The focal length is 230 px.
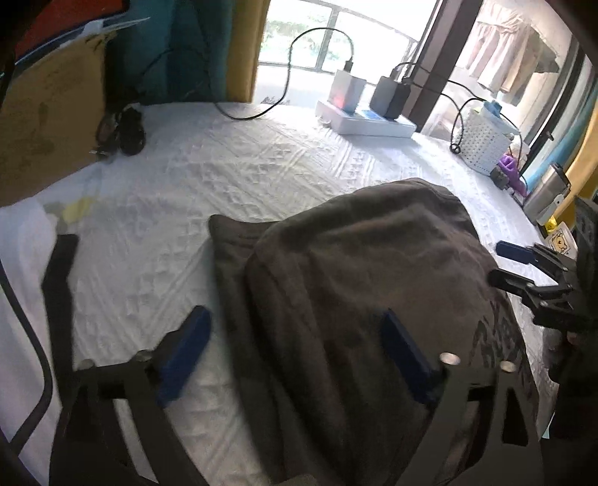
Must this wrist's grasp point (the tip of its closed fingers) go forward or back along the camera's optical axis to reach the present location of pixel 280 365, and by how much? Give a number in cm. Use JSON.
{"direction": "back", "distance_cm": 3.5}

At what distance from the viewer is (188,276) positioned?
0.12m

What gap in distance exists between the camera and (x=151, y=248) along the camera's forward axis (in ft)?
0.41

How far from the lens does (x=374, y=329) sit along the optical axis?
0.364 feet

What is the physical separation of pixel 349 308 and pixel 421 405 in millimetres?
72

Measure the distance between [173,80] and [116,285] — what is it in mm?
276

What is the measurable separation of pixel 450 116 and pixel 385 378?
663 mm

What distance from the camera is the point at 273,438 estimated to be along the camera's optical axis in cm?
8.1

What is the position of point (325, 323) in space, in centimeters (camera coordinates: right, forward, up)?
(1.4, 10.9, -3.8)

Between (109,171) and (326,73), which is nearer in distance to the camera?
(109,171)

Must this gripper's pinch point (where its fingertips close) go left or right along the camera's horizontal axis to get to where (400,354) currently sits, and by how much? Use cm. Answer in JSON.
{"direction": "right", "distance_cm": 4.6}

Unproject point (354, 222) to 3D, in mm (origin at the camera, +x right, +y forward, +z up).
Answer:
(38, 148, 16)

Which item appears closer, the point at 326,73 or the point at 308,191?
the point at 308,191

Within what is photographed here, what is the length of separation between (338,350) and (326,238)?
65 millimetres

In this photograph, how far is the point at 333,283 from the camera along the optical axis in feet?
0.40

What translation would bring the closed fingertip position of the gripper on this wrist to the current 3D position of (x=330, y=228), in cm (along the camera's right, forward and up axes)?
(2.1, 1.0, 4.6)

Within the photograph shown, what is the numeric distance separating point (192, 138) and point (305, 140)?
126 mm

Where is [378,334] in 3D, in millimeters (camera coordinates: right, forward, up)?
(43, 110, -46)

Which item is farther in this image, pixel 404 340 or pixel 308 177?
pixel 308 177

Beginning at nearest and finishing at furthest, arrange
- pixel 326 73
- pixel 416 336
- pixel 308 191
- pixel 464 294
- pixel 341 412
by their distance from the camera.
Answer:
pixel 341 412 < pixel 416 336 < pixel 464 294 < pixel 308 191 < pixel 326 73

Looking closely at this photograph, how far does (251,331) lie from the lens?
0.10 metres

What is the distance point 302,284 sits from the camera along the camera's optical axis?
11.8 cm

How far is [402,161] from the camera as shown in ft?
0.92

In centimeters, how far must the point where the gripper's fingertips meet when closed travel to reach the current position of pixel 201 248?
6.9

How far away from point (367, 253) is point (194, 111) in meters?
0.27

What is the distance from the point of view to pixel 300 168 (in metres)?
0.21

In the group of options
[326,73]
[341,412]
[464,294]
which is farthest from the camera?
[326,73]
